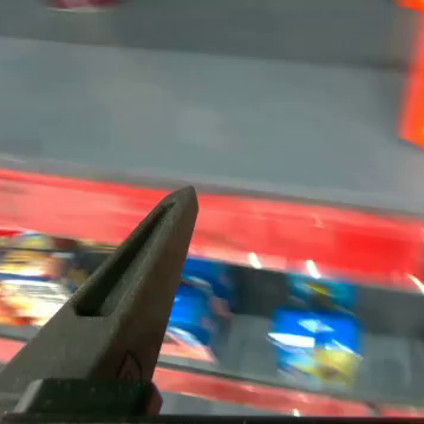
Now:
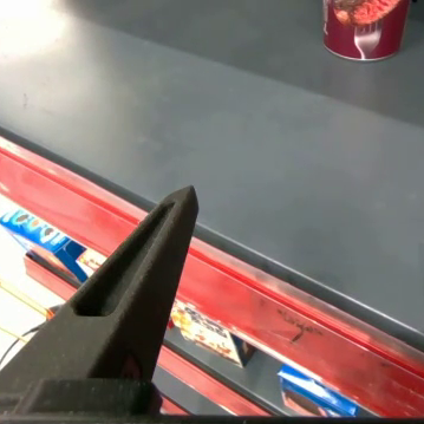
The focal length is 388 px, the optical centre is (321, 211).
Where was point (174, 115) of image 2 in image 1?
[19, 83]
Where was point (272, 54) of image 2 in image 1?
[106, 31]
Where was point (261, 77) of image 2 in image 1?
[96, 48]
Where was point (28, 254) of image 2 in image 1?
out of view
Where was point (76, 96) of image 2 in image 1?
out of view
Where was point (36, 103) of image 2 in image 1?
out of view
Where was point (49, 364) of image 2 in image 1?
on the gripper
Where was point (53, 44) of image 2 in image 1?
out of view
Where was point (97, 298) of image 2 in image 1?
on the gripper
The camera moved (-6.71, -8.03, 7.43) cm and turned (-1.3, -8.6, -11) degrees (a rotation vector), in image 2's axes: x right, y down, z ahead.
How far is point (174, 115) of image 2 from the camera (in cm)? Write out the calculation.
Same point in image 1: (19, 83)
Lens distortion: small
Without the rotation = (19, 83) rotated by (1.3, 8.6, 11) degrees = (128, 40)
Disparity in y = 40 - 115 = -75 px
Pixels from centre = 40 - 211 = -171 px
Depth = (focal length × move down - pixels from centre × move ahead) / disparity = (388 × (-8.03) - (-171) × 7.43) / (-75) = (-3115.64 - (-1270.53)) / (-75) = -1845.11 / (-75) = 24.6 cm
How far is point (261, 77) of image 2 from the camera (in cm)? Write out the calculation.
Same point in image 1: (96, 48)
Lens distortion: small
Without the rotation = (96, 48) rotated by (1.3, 8.6, 11) degrees = (199, 16)
Disparity in x = 199 - 261 = -62 px
Pixels from centre = 199 - 321 = -122 px
Depth = (focal length × move right - pixels from centre × move ahead) / disparity = (388 × (-6.71) - (-122) × 7.43) / (-62) = (-2603.48 - (-906.46)) / (-62) = -1697.02 / (-62) = 27.4 cm
